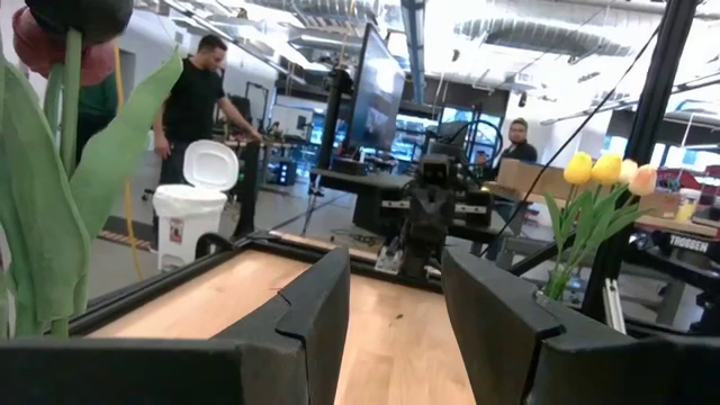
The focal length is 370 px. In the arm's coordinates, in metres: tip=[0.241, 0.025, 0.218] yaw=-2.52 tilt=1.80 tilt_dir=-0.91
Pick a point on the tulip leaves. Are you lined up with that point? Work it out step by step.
Tulip leaves: at (45, 214)
Where the gripper would land if it went straight down: below the image
Error right in the image ≈ -0.118 m
Error up in the image ≈ 0.013 m
Image right, in the arm's axes = (cos(yaw), sin(yaw)) = (cos(-2.52), sin(-2.52)) = (-0.813, -0.582)
Image up, in the arm's axes = (-sin(yaw), cos(yaw)) = (0.582, -0.813)
Move = error right · image right + error up · image up = -0.118 · (-0.813, -0.582) + 0.013 · (0.582, -0.813) = (0.103, 0.058) m
Goal = tip + move = (0.241, 0.025) + (0.103, 0.058) = (0.344, 0.083) m
Length of the move = √(0.103² + 0.058²) = 0.118 m
Lined up (within 0.02 m)? 0.118 ≥ 0.02, so no
